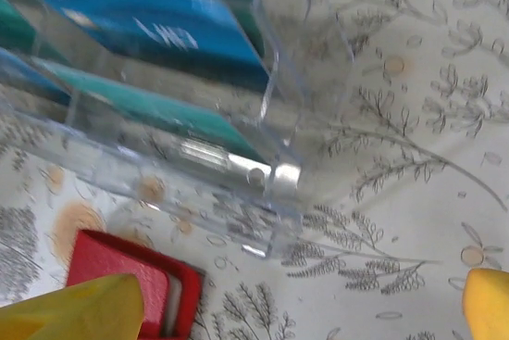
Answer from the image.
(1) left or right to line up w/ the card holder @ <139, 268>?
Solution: left
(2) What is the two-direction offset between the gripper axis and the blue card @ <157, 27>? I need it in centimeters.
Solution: left by 4.5, up by 5.9
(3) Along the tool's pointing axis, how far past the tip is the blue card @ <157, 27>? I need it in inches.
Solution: 1.9
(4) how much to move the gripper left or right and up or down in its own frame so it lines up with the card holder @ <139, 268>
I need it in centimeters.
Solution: left by 8.0, down by 5.7
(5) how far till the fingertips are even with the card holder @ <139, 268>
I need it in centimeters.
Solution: 6.9
